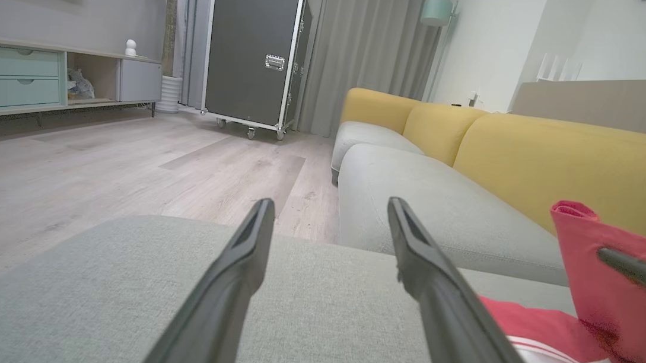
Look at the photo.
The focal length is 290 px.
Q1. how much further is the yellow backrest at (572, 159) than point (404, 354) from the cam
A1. ~592 millimetres

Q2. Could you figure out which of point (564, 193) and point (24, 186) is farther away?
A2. point (24, 186)

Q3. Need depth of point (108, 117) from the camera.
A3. ~2275 millimetres

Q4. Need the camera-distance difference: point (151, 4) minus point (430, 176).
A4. ~1644 millimetres

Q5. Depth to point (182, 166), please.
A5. ~1617 millimetres

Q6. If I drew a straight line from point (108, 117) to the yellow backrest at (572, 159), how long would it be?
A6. ~2869 millimetres

